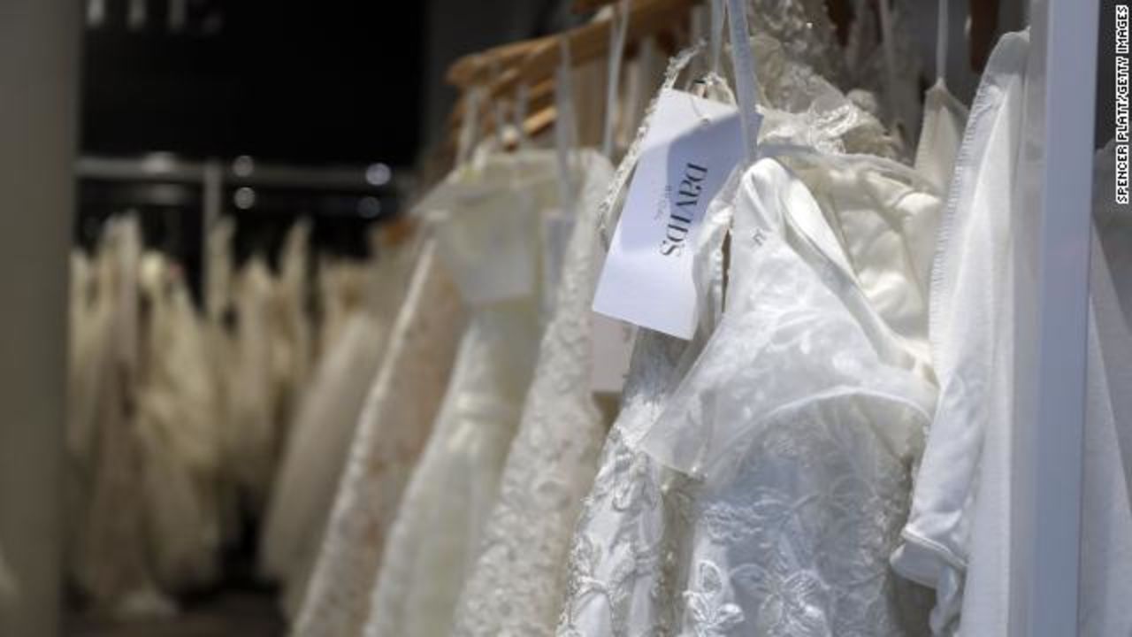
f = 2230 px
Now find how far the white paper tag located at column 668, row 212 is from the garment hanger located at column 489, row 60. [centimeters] 66.3
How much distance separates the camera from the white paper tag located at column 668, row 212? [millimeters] 1442
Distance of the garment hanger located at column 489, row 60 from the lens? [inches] 81.4
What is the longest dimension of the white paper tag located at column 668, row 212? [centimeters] 15.1
